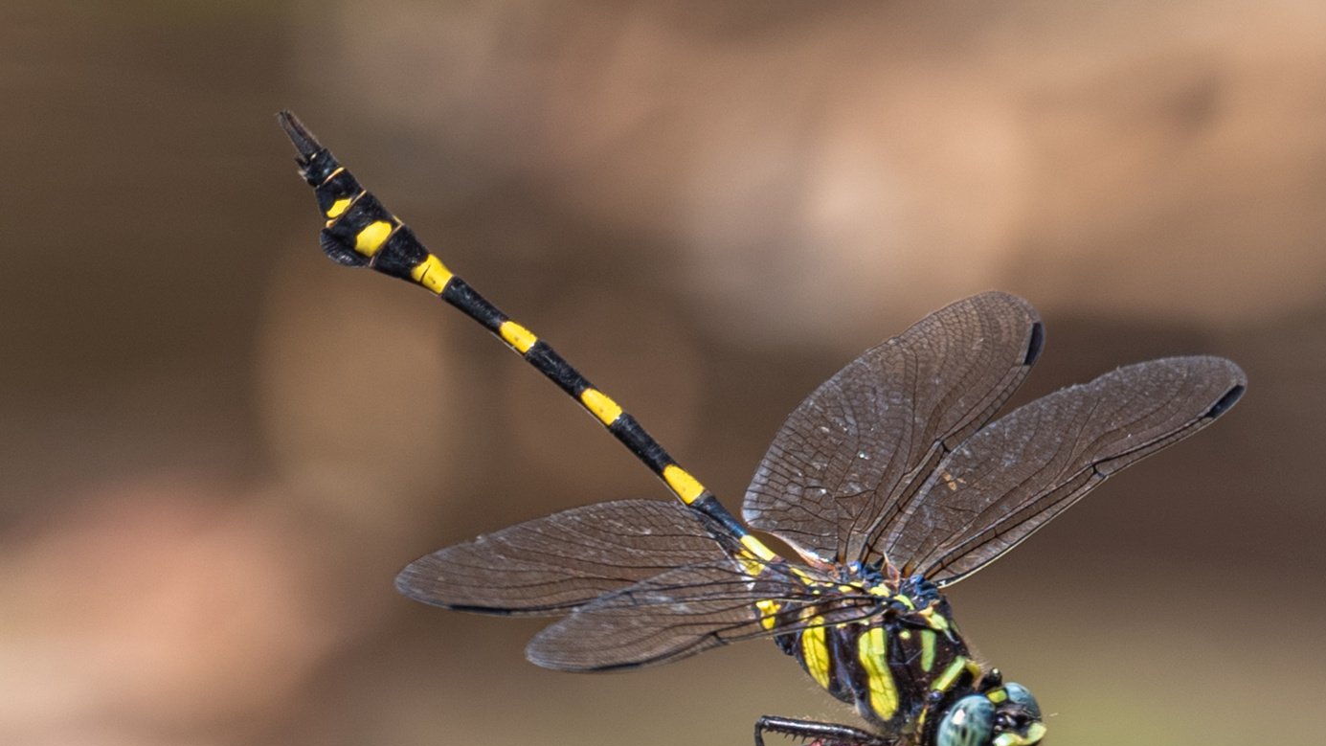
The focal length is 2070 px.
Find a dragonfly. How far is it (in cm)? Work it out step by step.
Pixel: (830, 500)
Edges: (326, 252), (1210, 422)
Apparent span = √((1210 - 326)² + (422 - 252)²) = 900 px
Physical span ≈ 6.7 cm
Distance = focal length × physical span / apparent span = 2070 × 6.7 / 900 = 15.4 cm
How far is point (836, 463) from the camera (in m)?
0.16
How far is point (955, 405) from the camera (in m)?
0.16
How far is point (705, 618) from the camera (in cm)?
14.1
